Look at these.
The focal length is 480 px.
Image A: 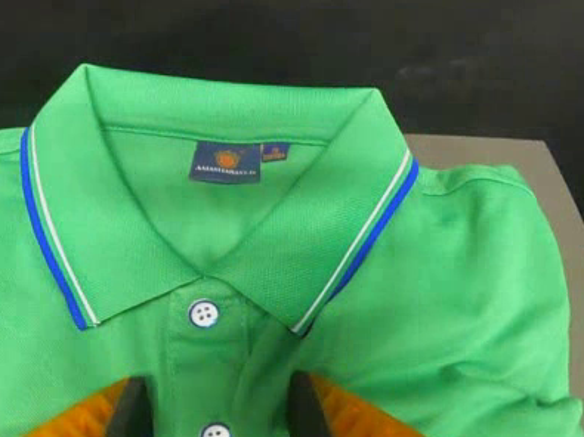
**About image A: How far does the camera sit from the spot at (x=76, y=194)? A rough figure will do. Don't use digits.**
Six inches

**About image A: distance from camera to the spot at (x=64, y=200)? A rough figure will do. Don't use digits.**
Six inches

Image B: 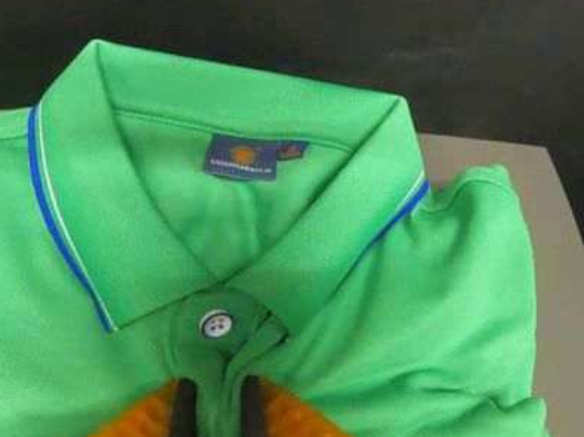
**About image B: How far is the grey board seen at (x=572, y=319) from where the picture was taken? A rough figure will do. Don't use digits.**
Eight inches

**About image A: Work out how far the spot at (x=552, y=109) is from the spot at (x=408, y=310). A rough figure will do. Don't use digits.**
Thirty-one inches

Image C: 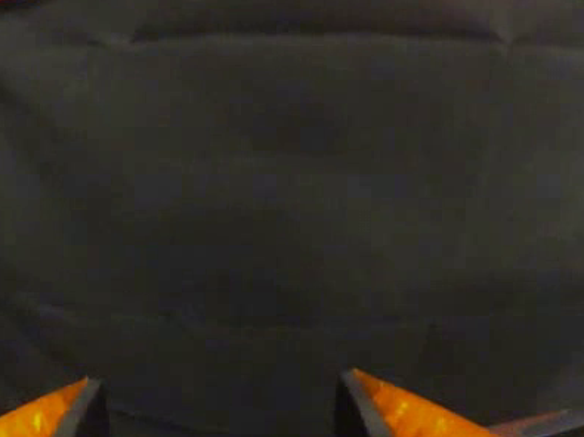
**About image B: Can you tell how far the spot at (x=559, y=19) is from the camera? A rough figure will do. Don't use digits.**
Twenty-three inches

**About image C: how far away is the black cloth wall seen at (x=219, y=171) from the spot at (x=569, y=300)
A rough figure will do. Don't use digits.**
Twenty inches

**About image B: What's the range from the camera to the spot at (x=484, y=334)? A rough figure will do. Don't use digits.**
Six inches

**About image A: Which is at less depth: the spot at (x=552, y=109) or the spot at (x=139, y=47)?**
The spot at (x=139, y=47)

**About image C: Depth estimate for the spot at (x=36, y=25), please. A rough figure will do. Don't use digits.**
Thirteen inches

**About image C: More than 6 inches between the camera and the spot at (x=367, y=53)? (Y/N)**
Y

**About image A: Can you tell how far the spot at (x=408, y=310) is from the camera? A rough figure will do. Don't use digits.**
Six inches

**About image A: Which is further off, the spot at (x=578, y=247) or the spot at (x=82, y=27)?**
The spot at (x=82, y=27)

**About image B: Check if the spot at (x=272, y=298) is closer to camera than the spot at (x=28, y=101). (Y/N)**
Y

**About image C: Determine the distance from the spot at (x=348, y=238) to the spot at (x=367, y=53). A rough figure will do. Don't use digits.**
Eight inches

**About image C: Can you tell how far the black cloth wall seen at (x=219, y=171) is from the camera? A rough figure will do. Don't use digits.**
Seventeen inches

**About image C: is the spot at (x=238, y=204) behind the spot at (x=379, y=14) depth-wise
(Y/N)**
Y

